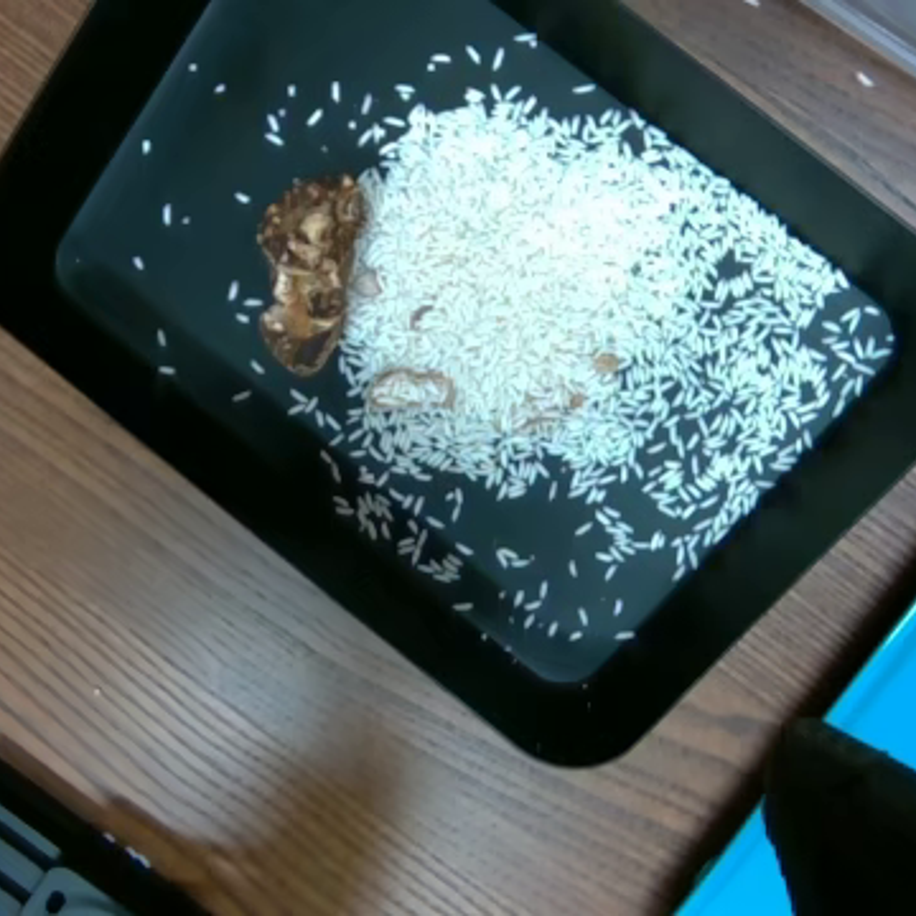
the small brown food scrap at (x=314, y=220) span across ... 26 millimeters
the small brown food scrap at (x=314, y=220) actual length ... 60 millimeters
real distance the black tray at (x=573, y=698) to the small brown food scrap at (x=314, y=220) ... 184 millimeters
